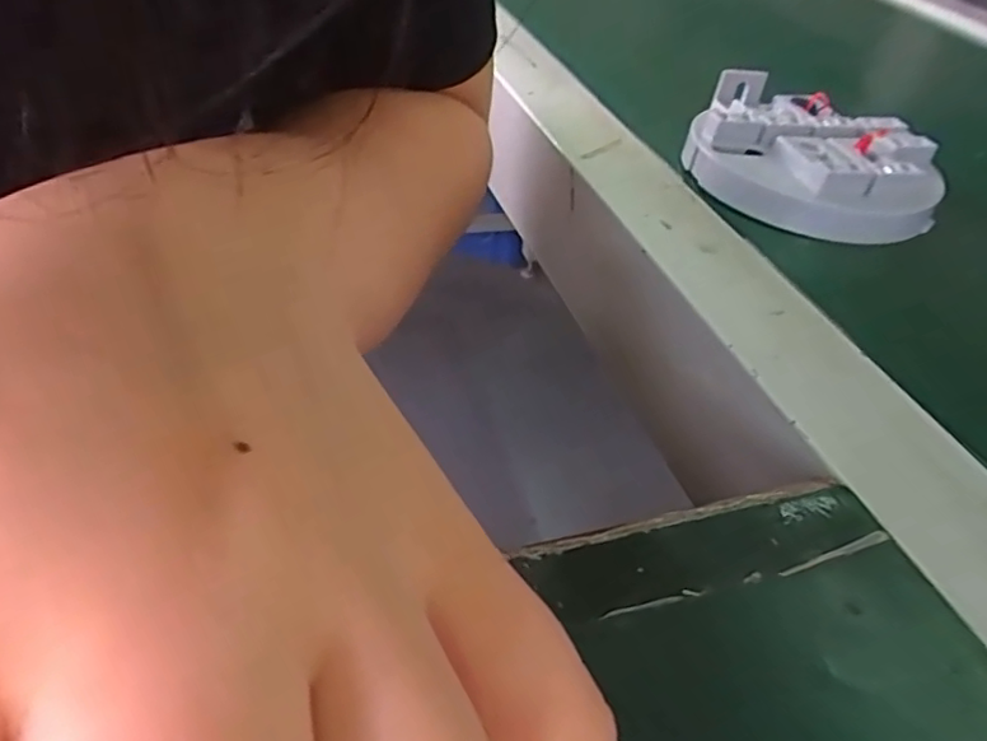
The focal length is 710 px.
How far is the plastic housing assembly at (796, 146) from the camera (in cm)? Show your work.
Edge pixels: (691, 120), (937, 205)
Physical span: about 11.0 cm
Span in pixels = sqrt((937 - 691)^2 + (205 - 120)^2) = 260 px
Depth = focal length * physical span / span in pixels = 710 * 11.0 / 260 = 30.0 cm
